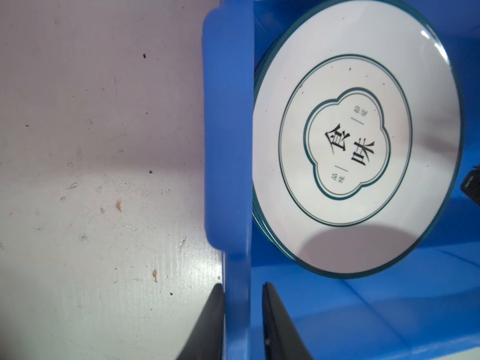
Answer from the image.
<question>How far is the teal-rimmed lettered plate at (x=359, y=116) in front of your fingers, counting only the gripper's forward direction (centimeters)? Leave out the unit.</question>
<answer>11.4</answer>
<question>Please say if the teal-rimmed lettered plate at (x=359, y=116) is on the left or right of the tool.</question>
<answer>right</answer>
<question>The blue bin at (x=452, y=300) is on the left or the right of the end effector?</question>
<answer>right</answer>
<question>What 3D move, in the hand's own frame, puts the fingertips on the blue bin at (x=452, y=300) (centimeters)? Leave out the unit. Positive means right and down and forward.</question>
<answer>(15.6, 5.5, 3.5)</answer>
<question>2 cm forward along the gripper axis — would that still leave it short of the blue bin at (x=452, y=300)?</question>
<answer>Yes</answer>
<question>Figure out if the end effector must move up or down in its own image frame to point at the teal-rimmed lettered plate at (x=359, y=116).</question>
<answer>up</answer>
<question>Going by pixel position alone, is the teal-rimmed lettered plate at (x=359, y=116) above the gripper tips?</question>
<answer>Yes</answer>
